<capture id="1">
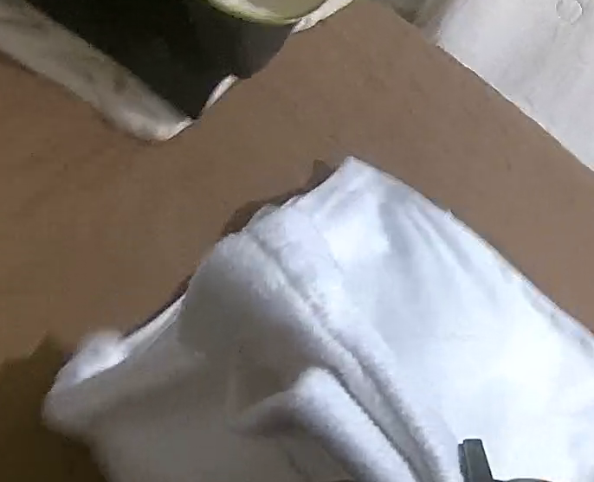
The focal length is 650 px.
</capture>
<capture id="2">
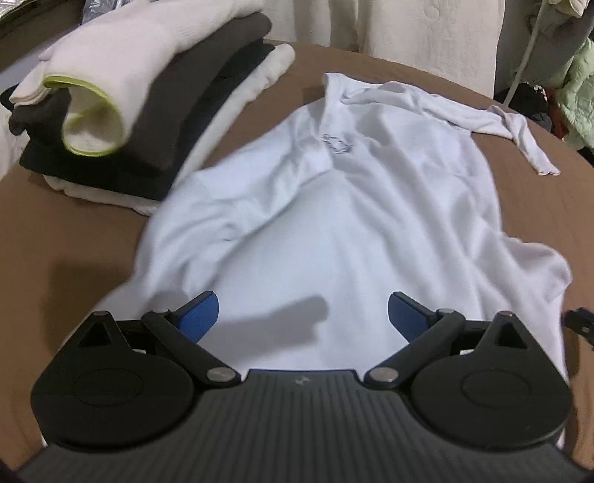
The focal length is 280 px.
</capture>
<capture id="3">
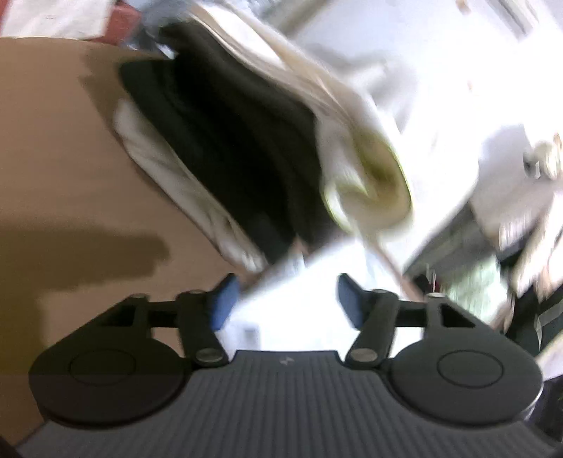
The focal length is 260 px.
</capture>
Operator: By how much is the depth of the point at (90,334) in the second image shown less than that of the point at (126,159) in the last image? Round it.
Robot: 13cm
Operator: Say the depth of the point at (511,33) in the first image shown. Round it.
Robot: About 110cm
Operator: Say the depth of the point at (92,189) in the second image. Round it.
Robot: About 24cm
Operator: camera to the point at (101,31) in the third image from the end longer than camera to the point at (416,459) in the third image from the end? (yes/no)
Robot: Yes
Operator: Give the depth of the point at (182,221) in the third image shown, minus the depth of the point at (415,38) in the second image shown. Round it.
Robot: -38cm
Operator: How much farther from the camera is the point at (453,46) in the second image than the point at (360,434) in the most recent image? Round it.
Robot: 53cm
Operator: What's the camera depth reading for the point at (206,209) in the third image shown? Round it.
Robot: About 21cm
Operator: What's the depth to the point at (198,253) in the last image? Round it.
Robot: About 20cm
